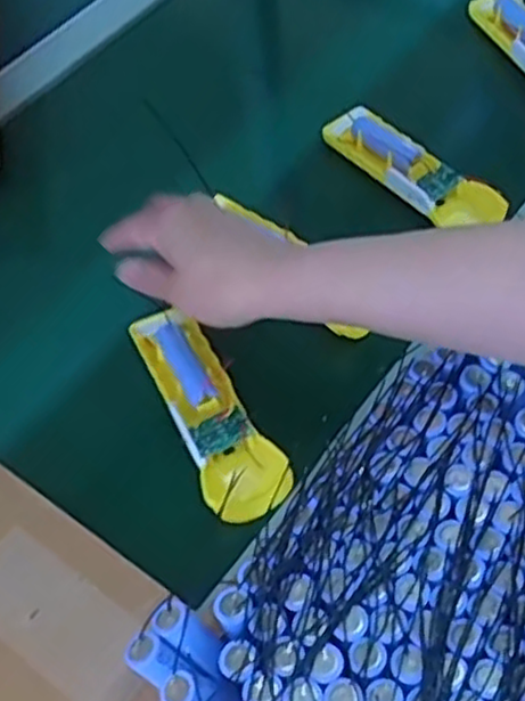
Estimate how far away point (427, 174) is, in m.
0.578
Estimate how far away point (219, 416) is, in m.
0.485
